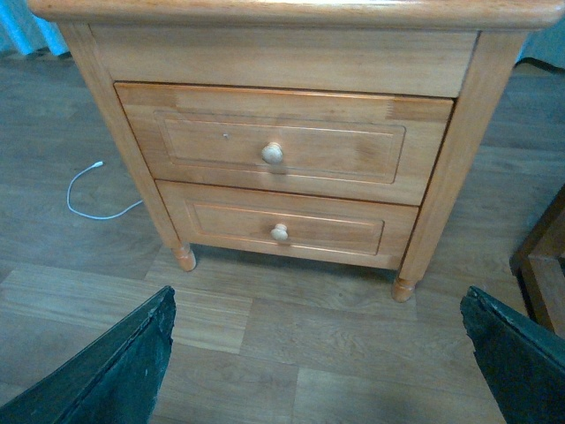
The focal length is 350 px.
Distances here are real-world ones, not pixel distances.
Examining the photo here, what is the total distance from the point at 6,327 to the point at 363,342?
2.121 feet

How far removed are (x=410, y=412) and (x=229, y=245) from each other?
1.238ft

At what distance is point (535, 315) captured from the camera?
1.933 ft

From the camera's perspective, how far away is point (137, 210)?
0.826 m

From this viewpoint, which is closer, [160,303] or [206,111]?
[160,303]

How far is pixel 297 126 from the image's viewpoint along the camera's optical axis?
39.5 cm

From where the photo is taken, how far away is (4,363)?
1.953 ft

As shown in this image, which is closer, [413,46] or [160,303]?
[160,303]

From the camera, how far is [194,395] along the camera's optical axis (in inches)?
21.26

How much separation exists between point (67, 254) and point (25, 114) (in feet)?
2.338

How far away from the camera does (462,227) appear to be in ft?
2.438

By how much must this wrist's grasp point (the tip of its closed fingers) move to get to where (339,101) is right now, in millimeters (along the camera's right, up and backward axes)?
(50, 141, -261)

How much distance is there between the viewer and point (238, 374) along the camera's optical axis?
561mm

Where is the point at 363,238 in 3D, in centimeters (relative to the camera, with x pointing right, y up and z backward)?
(11.8, -3.3, -51.5)

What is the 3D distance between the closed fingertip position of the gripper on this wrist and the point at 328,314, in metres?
0.549

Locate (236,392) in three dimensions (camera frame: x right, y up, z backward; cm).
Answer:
(-7.2, -27.3, -54.1)

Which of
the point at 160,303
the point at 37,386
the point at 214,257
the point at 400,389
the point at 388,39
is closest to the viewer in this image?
the point at 37,386

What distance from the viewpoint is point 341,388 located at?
0.540 meters

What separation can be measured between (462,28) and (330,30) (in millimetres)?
109

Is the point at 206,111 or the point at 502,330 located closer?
the point at 502,330

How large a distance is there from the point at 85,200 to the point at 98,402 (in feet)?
3.017

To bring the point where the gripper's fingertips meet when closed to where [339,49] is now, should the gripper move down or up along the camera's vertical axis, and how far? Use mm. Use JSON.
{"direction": "up", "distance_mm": 178}

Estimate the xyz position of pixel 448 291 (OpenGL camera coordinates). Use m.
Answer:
(0.306, -0.138, -0.645)

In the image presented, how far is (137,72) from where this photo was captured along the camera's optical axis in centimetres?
38.6

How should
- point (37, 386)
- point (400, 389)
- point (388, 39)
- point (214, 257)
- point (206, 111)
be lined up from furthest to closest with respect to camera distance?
point (214, 257) → point (400, 389) → point (206, 111) → point (388, 39) → point (37, 386)

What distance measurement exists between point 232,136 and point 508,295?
1.863ft

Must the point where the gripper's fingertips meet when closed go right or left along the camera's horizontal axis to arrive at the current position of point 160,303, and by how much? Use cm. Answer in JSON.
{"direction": "left", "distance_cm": 3.9}
